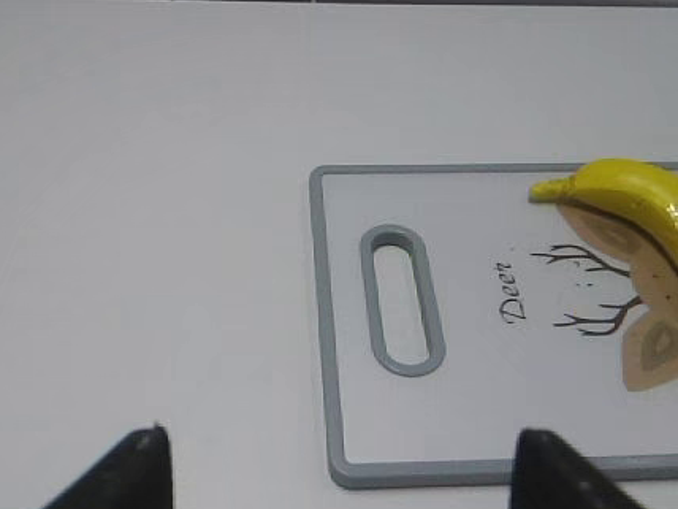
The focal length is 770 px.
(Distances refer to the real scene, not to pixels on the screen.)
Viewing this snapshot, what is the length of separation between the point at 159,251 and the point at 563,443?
1.260 ft

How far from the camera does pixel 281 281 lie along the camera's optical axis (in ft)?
1.493

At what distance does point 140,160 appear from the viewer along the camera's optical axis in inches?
20.65

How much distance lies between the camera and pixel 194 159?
528 mm

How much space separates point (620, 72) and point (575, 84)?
0.138 feet

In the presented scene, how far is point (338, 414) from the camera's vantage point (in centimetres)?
39.0

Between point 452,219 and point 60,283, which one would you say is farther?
point 452,219

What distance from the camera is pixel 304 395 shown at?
402 millimetres

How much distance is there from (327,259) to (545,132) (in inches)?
7.97

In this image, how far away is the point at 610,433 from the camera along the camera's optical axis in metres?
0.390

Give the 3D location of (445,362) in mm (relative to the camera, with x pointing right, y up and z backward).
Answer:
(57, -58, -414)

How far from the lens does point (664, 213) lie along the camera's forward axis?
1.513 feet

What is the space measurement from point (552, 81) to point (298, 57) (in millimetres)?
196

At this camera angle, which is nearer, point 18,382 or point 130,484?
point 130,484

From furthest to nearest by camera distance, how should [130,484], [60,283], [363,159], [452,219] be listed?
[363,159] → [452,219] → [60,283] → [130,484]

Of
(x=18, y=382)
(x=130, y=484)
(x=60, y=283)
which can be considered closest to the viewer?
(x=130, y=484)

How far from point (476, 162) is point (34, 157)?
0.976 feet

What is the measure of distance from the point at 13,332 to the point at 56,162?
143 millimetres

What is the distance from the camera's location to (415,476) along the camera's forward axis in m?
0.368

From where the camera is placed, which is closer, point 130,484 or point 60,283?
point 130,484

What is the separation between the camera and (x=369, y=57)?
0.617m

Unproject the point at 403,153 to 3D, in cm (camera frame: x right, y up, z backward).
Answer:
(4.4, 7.0, -53.9)

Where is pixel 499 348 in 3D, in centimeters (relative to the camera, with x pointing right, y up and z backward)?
(8.7, -5.1, -42.2)
